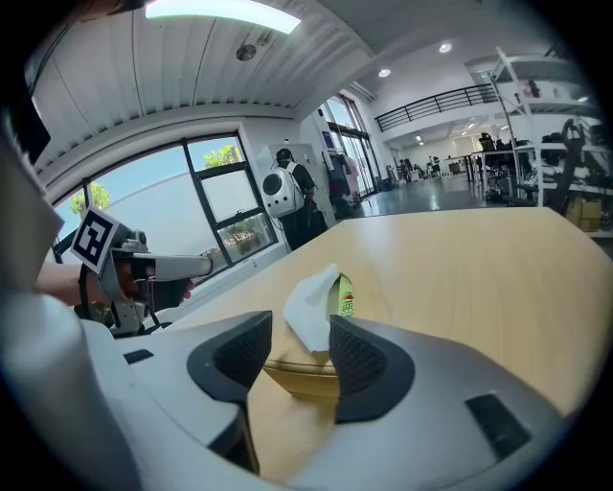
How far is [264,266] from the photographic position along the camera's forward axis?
2.171m

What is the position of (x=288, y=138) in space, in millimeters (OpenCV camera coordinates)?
(-260, -1999, 2316)

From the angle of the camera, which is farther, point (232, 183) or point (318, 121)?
point (318, 121)

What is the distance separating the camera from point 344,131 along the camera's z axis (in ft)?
11.853

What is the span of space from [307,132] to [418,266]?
335.8cm

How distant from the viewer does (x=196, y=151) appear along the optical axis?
167.5cm

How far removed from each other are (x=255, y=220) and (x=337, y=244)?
2.112 meters

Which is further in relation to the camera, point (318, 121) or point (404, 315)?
point (318, 121)

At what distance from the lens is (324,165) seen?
2.762 metres

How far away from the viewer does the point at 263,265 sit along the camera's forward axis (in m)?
2.165

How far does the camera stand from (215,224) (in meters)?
1.946

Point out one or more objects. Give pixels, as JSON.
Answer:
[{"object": "tan tissue box", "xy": [305, 377]}, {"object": "crumpled white tissue", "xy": [311, 302]}, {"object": "smooth pale wooden table", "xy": [460, 269]}]

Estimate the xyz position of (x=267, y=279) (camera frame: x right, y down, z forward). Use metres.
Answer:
(-0.114, 0.107, 0.456)

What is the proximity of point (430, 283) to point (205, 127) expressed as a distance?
2.799m

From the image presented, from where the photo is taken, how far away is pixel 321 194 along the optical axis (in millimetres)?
2258

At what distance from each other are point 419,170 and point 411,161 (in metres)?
0.371

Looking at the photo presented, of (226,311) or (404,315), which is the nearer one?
(404,315)

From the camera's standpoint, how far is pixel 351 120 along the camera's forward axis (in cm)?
387.6
